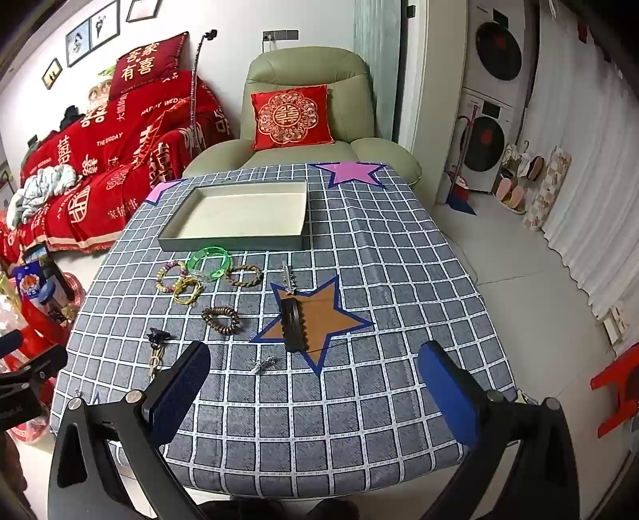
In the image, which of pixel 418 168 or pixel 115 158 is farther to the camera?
pixel 115 158

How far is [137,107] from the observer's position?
1.128 meters

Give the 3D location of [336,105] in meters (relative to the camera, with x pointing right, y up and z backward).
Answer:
(0.097, 0.857, -1.173)

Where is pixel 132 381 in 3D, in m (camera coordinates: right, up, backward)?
(-0.264, -0.168, -0.241)

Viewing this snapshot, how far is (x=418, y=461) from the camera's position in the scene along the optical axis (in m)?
0.190

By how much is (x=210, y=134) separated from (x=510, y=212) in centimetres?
248.3

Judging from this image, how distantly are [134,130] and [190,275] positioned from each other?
5.476 ft

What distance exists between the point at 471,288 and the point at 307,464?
0.367m

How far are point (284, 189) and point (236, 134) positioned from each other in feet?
4.884

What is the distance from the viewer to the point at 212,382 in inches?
10.23

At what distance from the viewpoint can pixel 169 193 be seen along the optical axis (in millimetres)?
612

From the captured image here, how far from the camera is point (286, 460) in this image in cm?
19.9

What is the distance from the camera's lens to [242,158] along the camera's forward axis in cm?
102.0

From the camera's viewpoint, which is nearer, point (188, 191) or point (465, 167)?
point (188, 191)

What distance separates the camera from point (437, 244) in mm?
452

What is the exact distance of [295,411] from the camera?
0.242 meters
